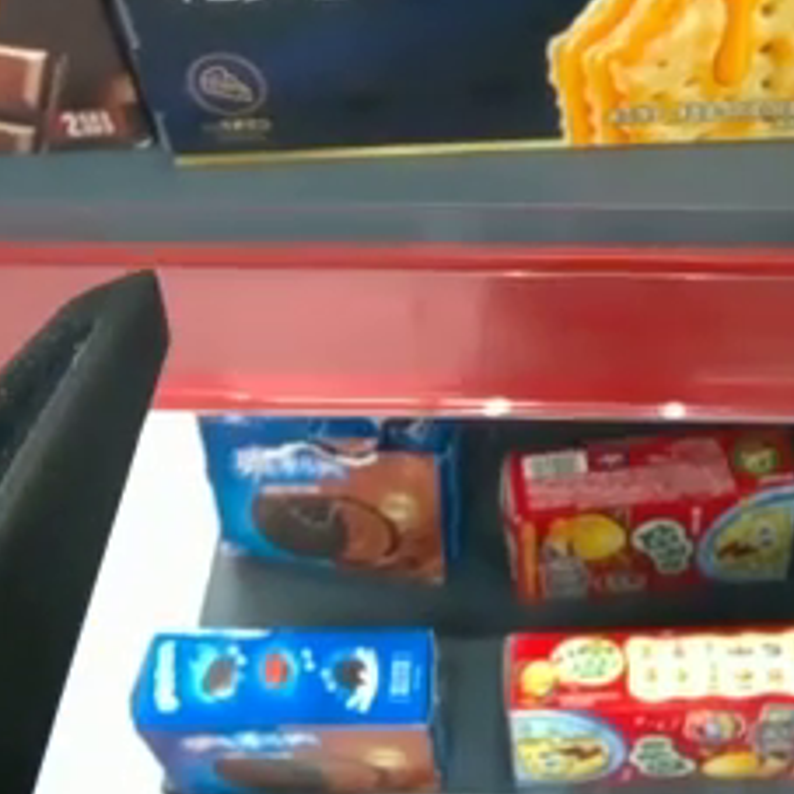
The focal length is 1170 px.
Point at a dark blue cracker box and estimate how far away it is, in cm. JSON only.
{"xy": [281, 711], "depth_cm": 51.4}
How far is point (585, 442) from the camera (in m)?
0.59
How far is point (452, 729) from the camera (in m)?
0.57
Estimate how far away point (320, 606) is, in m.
0.63
